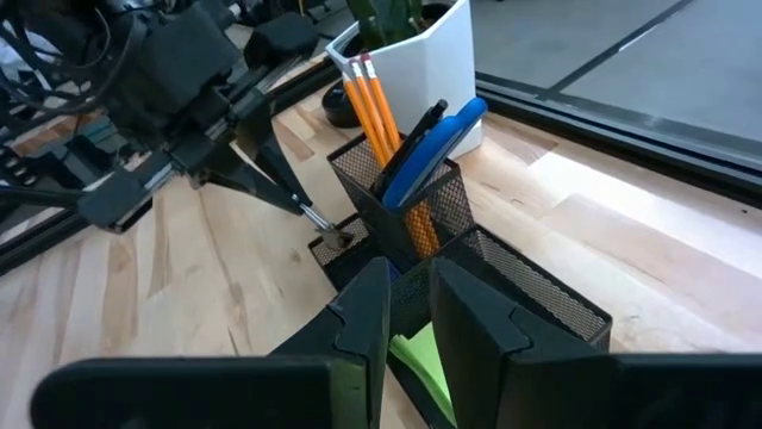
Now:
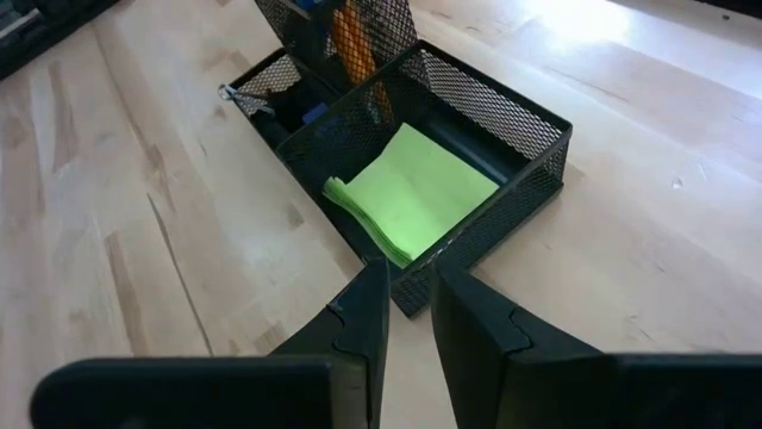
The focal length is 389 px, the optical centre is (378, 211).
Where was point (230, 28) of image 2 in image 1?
[308, 182]
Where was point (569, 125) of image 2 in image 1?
[610, 317]
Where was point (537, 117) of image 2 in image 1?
[581, 303]
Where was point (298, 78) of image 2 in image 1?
[366, 235]
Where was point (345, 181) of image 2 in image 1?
[408, 337]
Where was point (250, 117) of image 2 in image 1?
[324, 266]
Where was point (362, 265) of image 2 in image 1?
[422, 422]
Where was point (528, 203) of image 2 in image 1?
hidden
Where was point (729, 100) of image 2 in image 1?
[761, 290]
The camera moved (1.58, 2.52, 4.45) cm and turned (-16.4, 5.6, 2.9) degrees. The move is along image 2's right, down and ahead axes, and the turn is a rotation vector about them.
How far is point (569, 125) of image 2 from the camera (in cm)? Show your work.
Match in image 1: (610, 317)
Lens distortion: small
Without the rotation = (610, 317) rotated by (16.4, -5.6, -2.9) degrees = (557, 191)
Disparity in y = 191 - 125 = 66 px
Pixels from centre = 191 - 211 = -20 px
Depth = (focal length * move down - pixels from centre * move ahead) / disparity = (389 * 2.52 - (-20) * 4.45) / 66 = (980.28 - (-89)) / 66 = 1069.28 / 66 = 16.2 cm
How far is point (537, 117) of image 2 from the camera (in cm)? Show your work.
Match in image 1: (581, 303)
Lens distortion: small
Without the rotation = (581, 303) rotated by (16.4, -5.6, -2.9) degrees = (532, 180)
Disparity in y = 180 - 117 = 63 px
Pixels from centre = 180 - 211 = -31 px
Depth = (focal length * move down - pixels from centre * move ahead) / disparity = (389 * 2.52 - (-31) * 4.45) / 63 = (980.28 - (-137.95)) / 63 = 1118.23 / 63 = 17.7 cm
